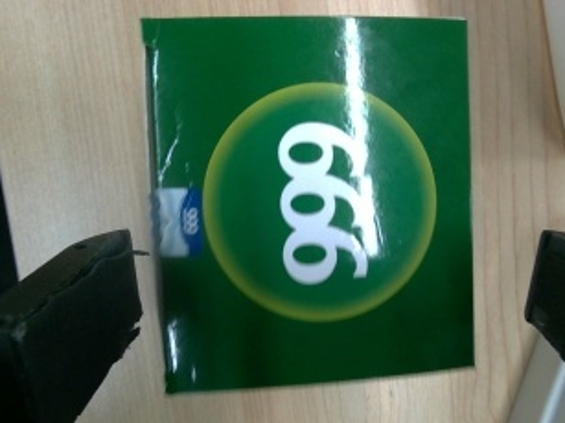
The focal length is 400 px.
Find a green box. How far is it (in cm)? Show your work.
Position in the image: (310, 124)
Edges: (155, 205), (469, 190)
Apparent span = √((469 − 155)² + (205 − 190)²) = 314 px
Real span ≈ 7.3 cm
Distance from the camera = focal length × real span ÷ apparent span = 400 × 7.3 ÷ 314 = 9.3 cm
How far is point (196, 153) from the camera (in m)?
0.089
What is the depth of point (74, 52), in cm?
15.7
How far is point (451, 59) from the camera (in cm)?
9.4
